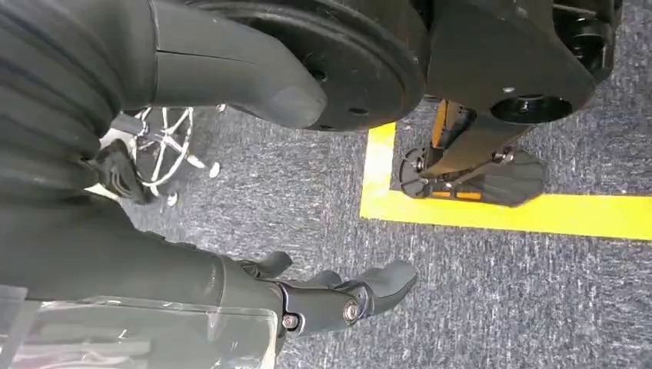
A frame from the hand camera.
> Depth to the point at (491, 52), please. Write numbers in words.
Seventeen centimetres
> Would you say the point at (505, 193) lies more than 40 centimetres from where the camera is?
Yep
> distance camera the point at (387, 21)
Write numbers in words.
Eleven centimetres
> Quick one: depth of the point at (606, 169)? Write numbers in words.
Forty-nine centimetres
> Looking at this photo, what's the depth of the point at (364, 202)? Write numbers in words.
Sixty-nine centimetres
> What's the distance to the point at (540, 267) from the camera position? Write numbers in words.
Fifty-one centimetres
